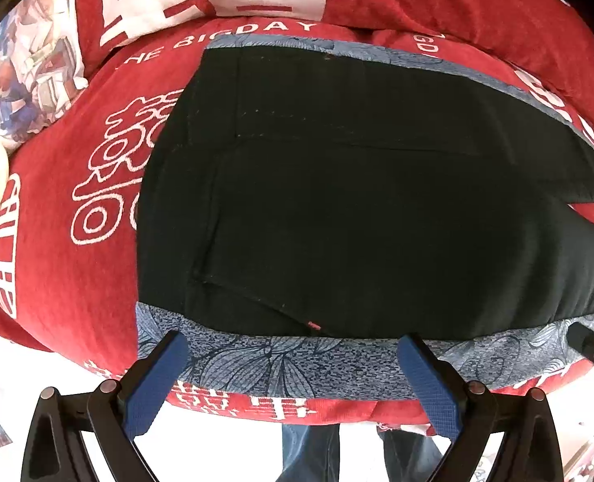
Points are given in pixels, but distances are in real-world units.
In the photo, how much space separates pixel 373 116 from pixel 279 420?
0.275 m

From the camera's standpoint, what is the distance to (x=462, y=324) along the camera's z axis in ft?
0.448

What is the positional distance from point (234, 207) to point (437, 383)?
141 millimetres

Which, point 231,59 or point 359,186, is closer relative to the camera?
point 359,186

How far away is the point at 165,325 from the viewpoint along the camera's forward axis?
14.6 centimetres

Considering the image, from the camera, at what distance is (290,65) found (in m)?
0.196

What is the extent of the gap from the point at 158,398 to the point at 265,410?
139 millimetres

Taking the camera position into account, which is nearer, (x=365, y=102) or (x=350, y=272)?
(x=350, y=272)

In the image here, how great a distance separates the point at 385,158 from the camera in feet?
0.533

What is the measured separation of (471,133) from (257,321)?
0.782 feet

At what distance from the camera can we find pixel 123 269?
6.55 inches

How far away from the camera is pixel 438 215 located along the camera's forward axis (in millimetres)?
149

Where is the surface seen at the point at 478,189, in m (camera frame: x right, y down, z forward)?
(0.138, -0.042, 0.152)

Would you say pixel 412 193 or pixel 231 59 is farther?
pixel 231 59

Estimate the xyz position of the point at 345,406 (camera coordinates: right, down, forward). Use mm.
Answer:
(41, 133, 168)

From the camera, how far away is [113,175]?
0.182m

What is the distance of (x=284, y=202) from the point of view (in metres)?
0.153

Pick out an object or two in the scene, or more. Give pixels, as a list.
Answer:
- red sofa seat (64,291)
